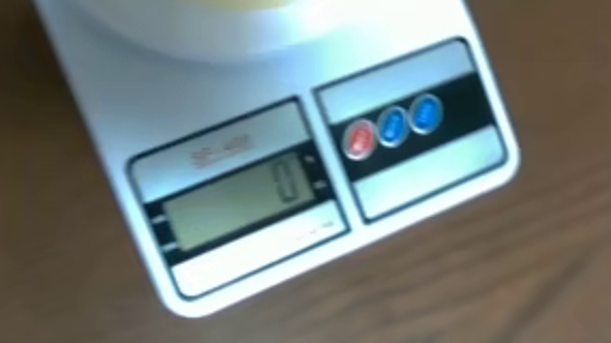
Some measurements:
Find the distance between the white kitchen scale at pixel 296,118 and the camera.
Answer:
26.0 centimetres.
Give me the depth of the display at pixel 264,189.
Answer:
25.7 centimetres.
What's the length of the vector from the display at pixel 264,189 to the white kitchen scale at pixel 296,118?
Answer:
2.9 centimetres.
